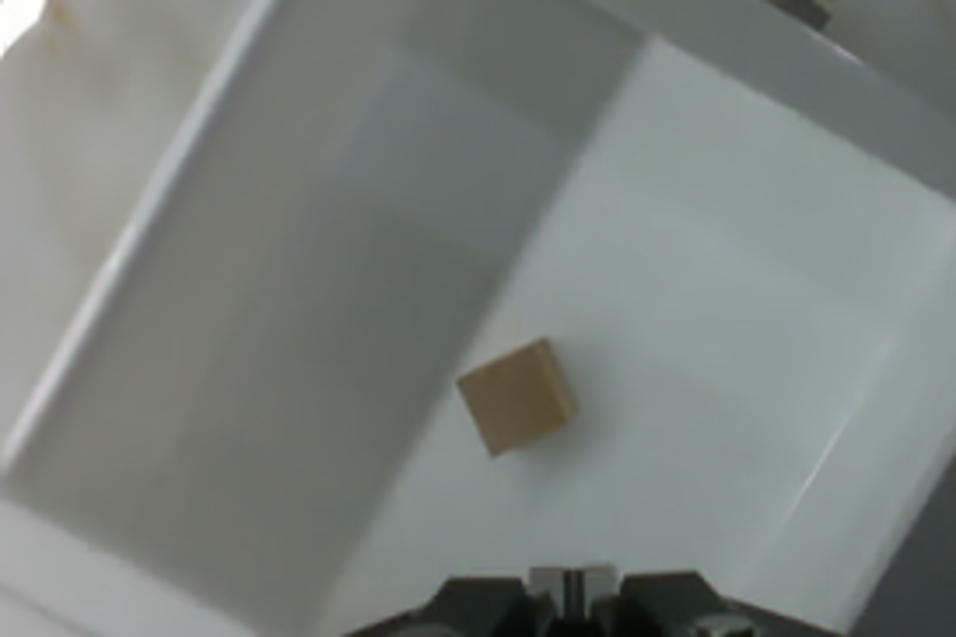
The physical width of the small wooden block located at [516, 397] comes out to 0.022 metres.
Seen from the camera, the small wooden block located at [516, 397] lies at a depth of 0.362 metres.
